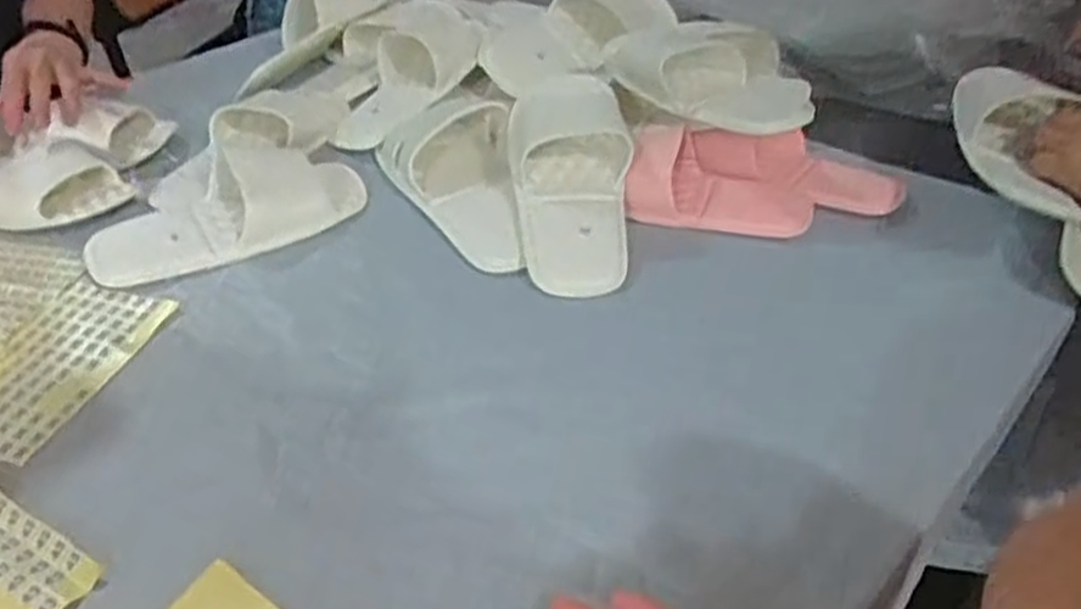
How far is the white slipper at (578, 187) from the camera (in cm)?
76.1
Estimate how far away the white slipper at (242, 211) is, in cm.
75.1
